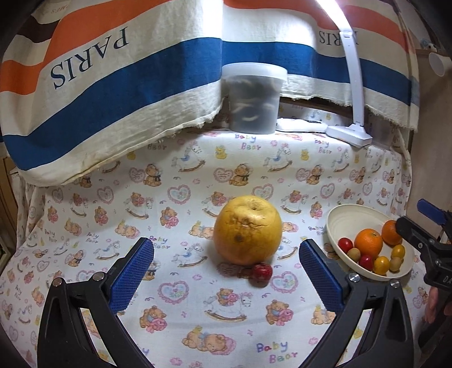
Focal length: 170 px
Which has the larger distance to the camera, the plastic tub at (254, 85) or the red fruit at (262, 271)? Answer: plastic tub
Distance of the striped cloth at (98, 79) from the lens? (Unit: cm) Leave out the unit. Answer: 14.0
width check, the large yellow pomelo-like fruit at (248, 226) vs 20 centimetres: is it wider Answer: No
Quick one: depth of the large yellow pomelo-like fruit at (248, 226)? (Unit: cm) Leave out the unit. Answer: 18.1
